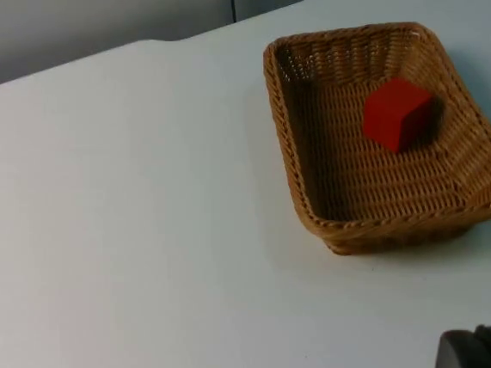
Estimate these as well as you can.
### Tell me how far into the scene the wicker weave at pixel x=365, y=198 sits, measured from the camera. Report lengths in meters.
Approximately 0.538 meters.

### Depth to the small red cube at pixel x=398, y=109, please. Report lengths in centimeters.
About 54.5 centimeters.

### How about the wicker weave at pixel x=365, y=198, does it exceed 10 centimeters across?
yes

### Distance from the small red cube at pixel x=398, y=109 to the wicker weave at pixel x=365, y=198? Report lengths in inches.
Around 3.9 inches.

